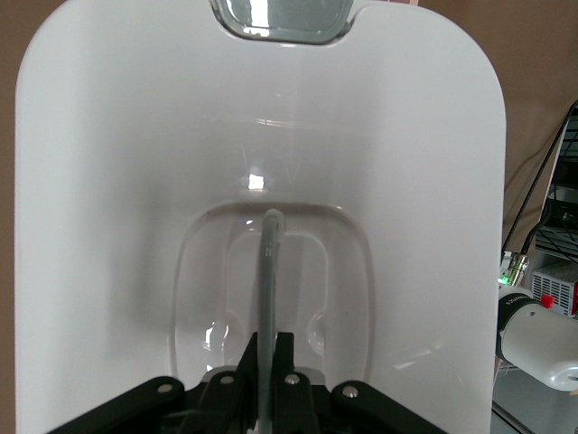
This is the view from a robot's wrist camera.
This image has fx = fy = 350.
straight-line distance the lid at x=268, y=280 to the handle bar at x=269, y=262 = 0.7 cm
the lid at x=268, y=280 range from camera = 14.3 cm
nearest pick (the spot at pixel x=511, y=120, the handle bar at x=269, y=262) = the handle bar at x=269, y=262
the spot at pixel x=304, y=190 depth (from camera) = 18.0 cm
